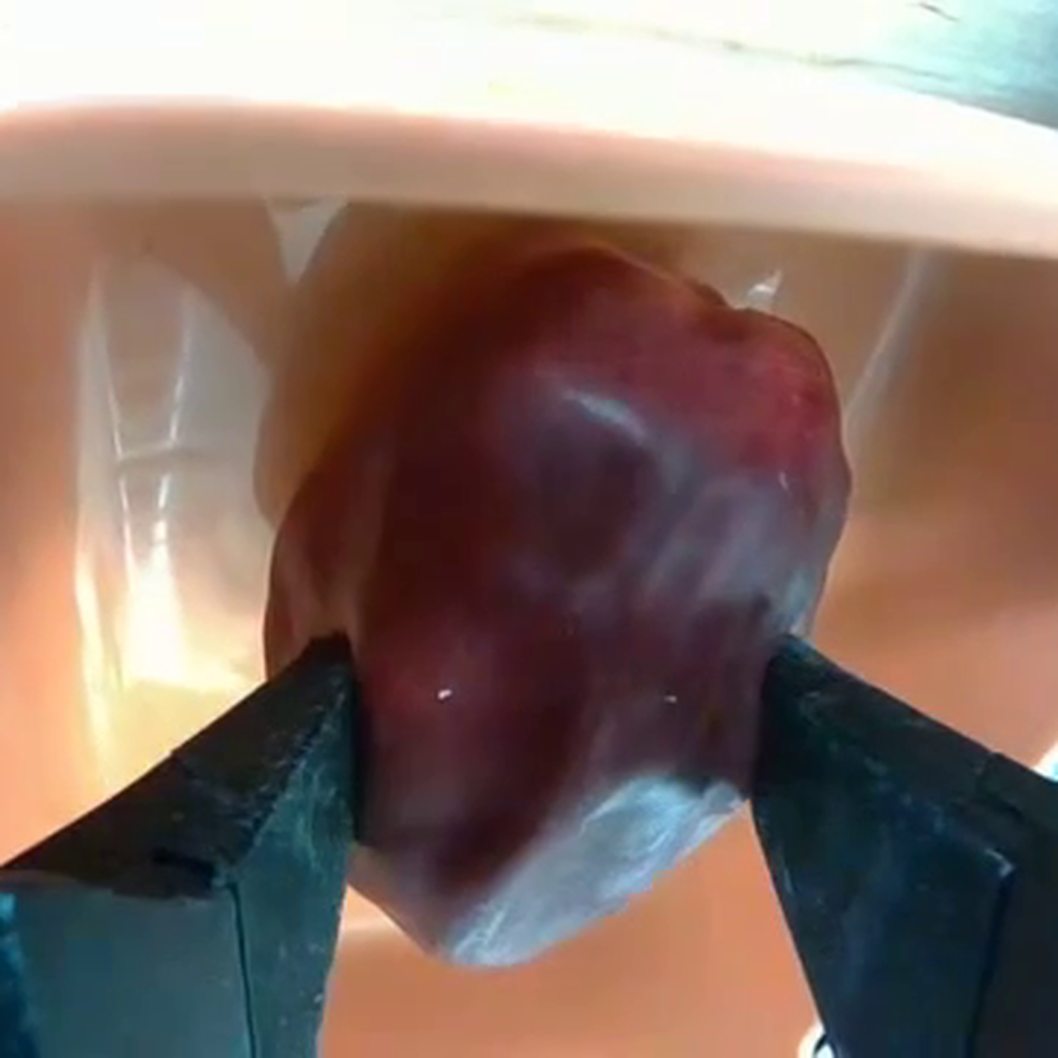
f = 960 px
From the image, the width of the red fruit is estimated at 5.7 centimetres.
